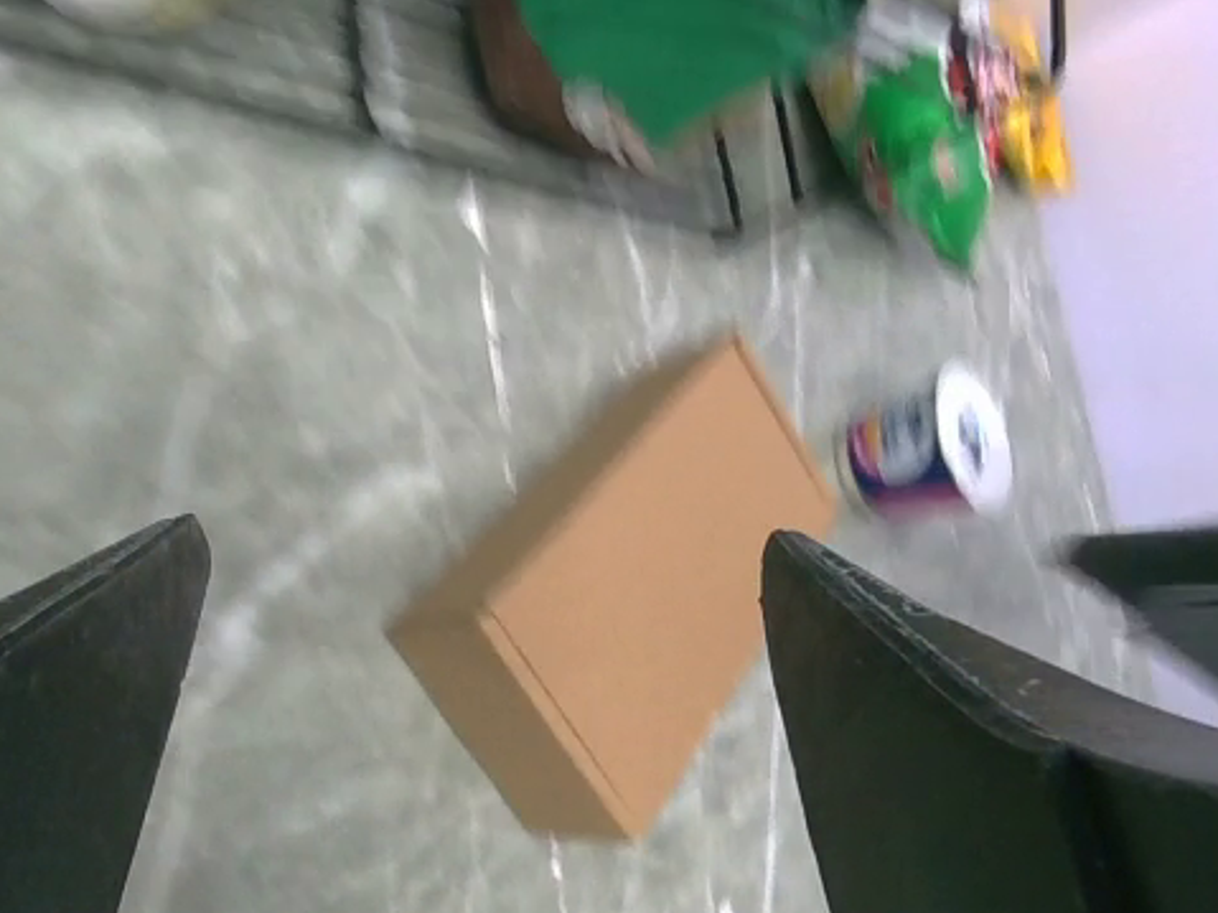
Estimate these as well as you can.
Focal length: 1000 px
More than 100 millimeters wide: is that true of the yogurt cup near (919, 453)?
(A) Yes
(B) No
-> B
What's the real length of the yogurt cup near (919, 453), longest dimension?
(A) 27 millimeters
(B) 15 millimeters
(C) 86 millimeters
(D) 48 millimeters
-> C
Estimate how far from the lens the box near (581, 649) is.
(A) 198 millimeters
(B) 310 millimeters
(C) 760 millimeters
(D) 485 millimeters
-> B
